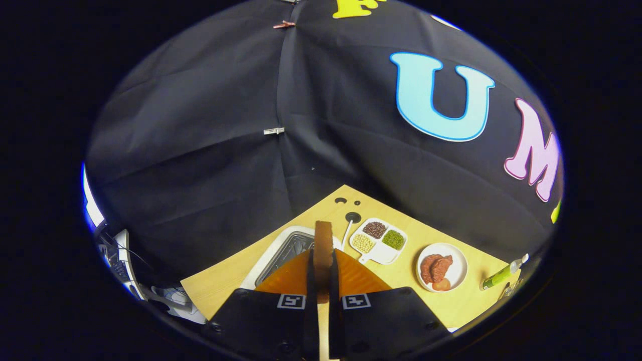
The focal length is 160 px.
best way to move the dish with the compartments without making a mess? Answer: Grip the rim, keep it level, move slowly.
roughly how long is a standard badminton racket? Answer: About 67 cm.
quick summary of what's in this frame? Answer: A fisheye wrist-camera view of a gripper over a wooden table with a black tray, a divided dish of small items, a bowl of reddish-brown food and a green bottle, against black cloth with colorful letters.
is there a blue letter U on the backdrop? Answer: Yes, a big blue U.
Give me the range from the camera to the point at pixel (324, 245). Give it in cm. No need to be exact. Don't use digits. Answer: Thirteen centimetres.
